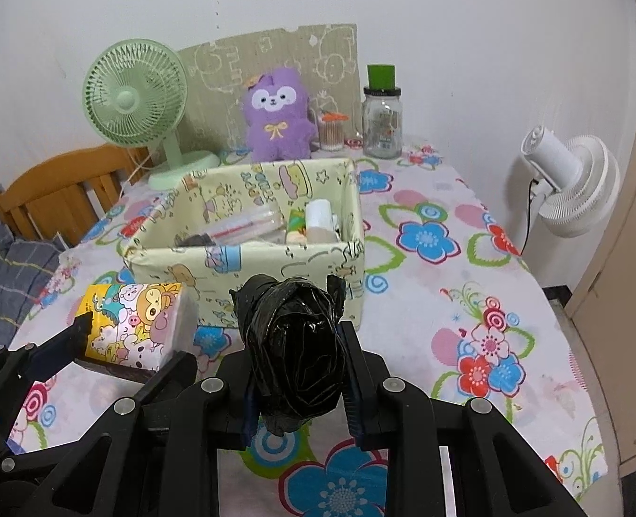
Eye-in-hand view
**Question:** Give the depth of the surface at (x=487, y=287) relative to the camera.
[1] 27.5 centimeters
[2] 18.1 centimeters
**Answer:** [1] 27.5 centimeters

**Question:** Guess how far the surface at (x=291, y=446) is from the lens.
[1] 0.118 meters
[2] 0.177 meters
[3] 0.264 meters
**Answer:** [2] 0.177 meters

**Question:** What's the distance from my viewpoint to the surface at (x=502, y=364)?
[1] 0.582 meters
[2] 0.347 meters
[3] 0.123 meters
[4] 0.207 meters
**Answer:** [4] 0.207 meters

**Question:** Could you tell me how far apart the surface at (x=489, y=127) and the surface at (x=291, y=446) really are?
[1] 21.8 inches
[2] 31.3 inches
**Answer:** [2] 31.3 inches

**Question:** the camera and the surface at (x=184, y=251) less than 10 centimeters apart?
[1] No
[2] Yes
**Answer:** [1] No

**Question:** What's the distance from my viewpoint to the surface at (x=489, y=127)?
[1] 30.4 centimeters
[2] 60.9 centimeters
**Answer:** [2] 60.9 centimeters

